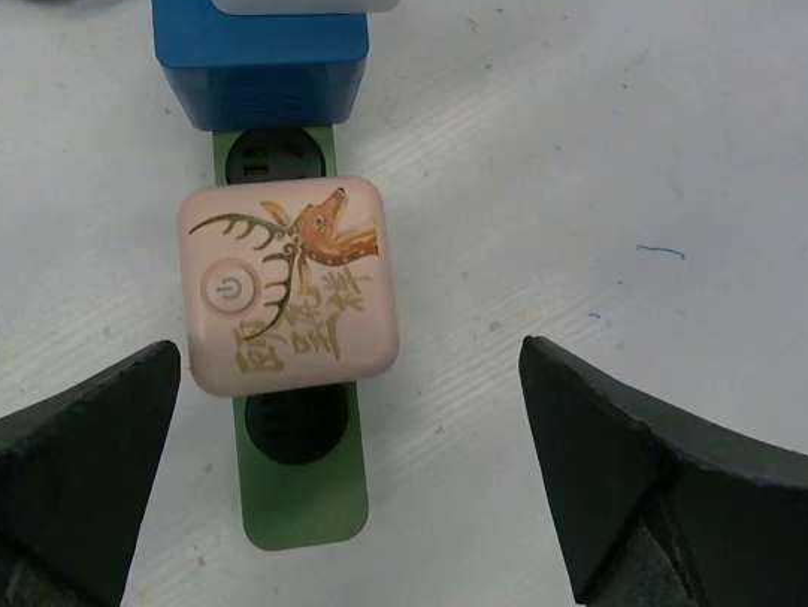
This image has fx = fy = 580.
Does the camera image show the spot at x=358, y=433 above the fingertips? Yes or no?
No.
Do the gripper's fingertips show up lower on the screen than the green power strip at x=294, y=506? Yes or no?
No.
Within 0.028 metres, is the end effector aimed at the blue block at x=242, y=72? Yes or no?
no
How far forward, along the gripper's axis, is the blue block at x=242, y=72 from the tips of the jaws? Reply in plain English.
The along-axis distance from the fingertips to the blue block at x=242, y=72 works out to 68 millimetres.
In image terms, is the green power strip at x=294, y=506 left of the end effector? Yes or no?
yes
